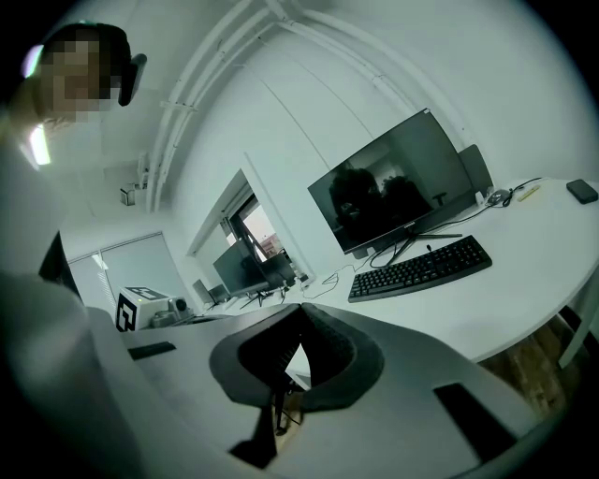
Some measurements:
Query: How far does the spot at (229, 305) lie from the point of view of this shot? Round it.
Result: 137 cm.
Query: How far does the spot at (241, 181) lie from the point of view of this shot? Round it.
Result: 130 cm.
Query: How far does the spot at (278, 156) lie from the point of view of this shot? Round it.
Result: 94 cm.
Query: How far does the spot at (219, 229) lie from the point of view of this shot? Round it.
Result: 181 cm.
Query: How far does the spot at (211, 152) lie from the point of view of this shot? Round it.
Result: 128 cm.
